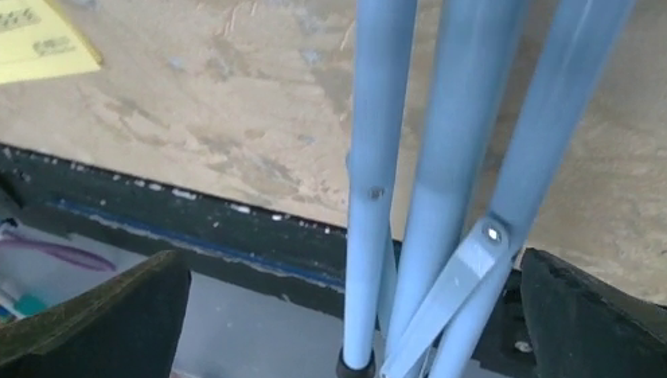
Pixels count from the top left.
Of the two, the surface at <171, 82> and the surface at <664, 129>, which one is farther back? Answer in a sentence. Looking at the surface at <171, 82> and the surface at <664, 129>, the one further back is the surface at <171, 82>.
Work out how far the surface at <163, 115> is from the camera's viewpoint. No need to be exact. Answer in a sentence. The surface at <163, 115> appears at a camera distance of 31 cm.
Which lies at a shorter distance from the camera: the surface at <363, 26> or the surface at <6, 264>? Answer in a sentence. The nearer to the camera, of the surface at <363, 26> and the surface at <6, 264>, is the surface at <363, 26>.
Could you check which is nearer to the camera, the surface at <147, 70> or the surface at <252, 0>? Answer in a sentence. Looking at the surface at <147, 70> and the surface at <252, 0>, the camera sits closer to the surface at <252, 0>.
